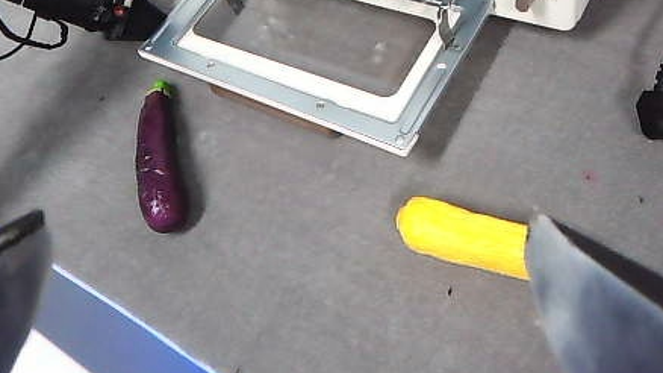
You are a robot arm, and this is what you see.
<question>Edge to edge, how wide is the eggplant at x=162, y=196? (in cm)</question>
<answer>about 3.3 cm</answer>
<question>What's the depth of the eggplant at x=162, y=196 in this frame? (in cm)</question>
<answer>about 55.3 cm</answer>
